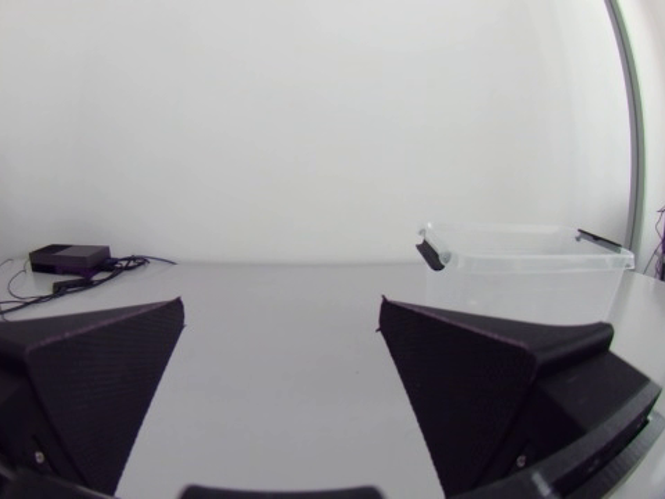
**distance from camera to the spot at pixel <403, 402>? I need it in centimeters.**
Around 32.7 cm.

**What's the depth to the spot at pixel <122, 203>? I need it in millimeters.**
Roughly 708 mm.

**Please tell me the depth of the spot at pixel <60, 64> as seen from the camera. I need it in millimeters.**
550 mm, roughly.

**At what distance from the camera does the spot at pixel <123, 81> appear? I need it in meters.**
It's roughly 0.614 m from the lens.

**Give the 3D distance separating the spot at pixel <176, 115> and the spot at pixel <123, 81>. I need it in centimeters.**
Close to 20.3 cm.

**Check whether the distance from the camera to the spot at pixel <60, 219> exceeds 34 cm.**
Yes

